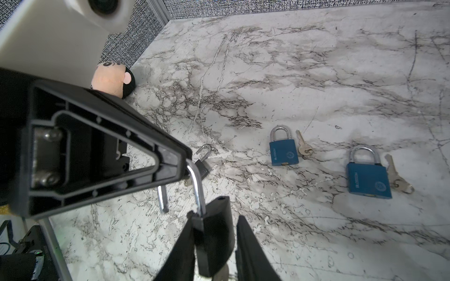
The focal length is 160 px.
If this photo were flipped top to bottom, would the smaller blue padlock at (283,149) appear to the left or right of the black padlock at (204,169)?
right
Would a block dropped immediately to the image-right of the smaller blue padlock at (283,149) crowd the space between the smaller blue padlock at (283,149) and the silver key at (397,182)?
yes
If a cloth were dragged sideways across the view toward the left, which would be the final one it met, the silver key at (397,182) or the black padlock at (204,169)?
the black padlock
